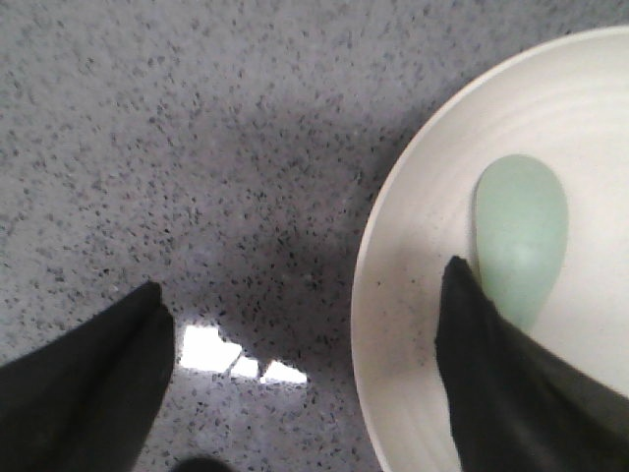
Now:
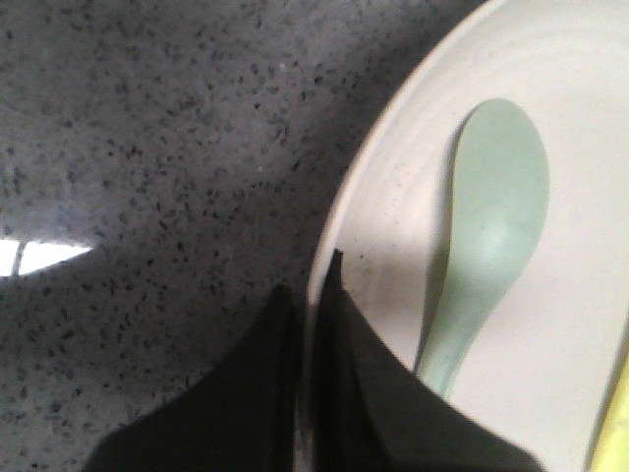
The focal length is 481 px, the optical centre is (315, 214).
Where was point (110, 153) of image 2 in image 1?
[248, 195]
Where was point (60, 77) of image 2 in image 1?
[221, 152]
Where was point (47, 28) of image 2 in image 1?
[214, 126]
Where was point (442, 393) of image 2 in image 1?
hidden
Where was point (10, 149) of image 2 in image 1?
[193, 197]
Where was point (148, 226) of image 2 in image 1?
[271, 241]
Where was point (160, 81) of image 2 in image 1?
[277, 148]
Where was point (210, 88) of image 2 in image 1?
[308, 148]
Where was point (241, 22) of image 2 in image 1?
[326, 105]
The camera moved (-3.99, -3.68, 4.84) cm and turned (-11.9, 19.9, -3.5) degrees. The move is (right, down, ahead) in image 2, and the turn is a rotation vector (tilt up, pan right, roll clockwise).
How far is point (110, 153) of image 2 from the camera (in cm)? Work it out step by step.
Same point in image 1: (248, 195)
Lens distortion: small
Without the rotation = (248, 195) rotated by (11.9, -19.9, 3.5) degrees = (60, 72)
Shift in y = 72 - 153 = -81 px
Pixels from centre = 72 - 214 = -142 px
Depth = (focal length * move down - pixels from centre * move ahead) / shift = (481 * (-3.68) - (-142) * 4.84) / (-81) = (-1770.08 - (-687.28)) / (-81) = -1082.8 / (-81) = 13.4 cm
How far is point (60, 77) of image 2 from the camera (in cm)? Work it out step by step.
Same point in image 1: (221, 152)
Lens distortion: small
Without the rotation = (221, 152) rotated by (11.9, -19.9, 3.5) degrees = (23, 15)
Shift in y = 15 - 77 = -62 px
Pixels from centre = 15 - 214 = -199 px
Depth = (focal length * move down - pixels from centre * move ahead) / shift = (481 * (-3.68) - (-199) * 4.84) / (-62) = (-1770.08 - (-963.16)) / (-62) = -806.92 / (-62) = 13.0 cm
